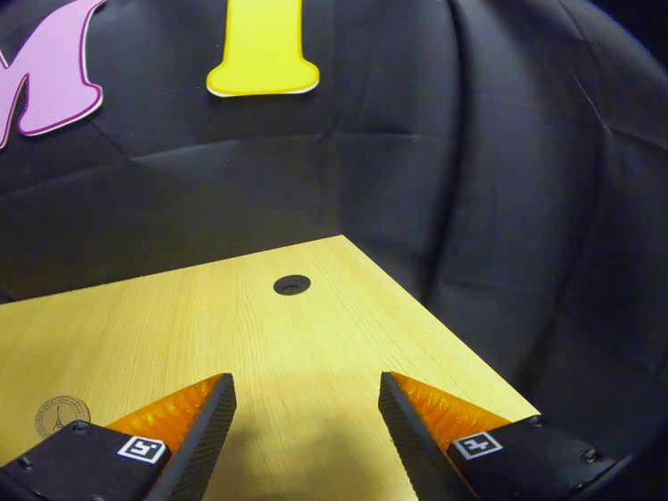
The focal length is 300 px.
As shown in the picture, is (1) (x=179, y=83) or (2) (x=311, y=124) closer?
(1) (x=179, y=83)

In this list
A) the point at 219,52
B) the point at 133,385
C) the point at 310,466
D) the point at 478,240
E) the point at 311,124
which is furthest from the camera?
the point at 478,240

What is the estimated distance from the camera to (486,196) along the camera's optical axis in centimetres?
46.3

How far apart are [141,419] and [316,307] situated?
0.287 metres

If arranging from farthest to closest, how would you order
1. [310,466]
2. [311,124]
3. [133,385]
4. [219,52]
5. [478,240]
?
[478,240] → [311,124] → [219,52] → [133,385] → [310,466]

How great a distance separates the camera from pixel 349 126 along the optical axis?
435mm

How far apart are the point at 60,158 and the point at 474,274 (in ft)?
2.460

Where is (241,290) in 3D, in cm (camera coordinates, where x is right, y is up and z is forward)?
(-13.3, -6.6, 39.8)

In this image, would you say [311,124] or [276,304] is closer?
[276,304]

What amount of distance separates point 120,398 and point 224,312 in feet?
0.603

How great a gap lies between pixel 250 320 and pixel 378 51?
1.690 ft

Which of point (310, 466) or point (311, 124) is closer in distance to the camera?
point (310, 466)

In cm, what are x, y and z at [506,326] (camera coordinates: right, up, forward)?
(37.0, -17.5, 51.2)

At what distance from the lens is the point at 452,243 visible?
1.752ft

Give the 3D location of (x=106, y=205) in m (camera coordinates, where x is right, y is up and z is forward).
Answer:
(-0.347, 0.083, 0.340)

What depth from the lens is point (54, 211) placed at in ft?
0.958

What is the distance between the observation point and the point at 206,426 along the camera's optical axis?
8.4 cm

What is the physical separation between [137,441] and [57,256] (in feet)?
1.665

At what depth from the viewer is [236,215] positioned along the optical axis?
451 mm

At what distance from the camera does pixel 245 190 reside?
1.423 ft

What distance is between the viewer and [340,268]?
1.464 feet

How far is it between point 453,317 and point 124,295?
2.085ft

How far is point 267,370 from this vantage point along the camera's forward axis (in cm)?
25.9
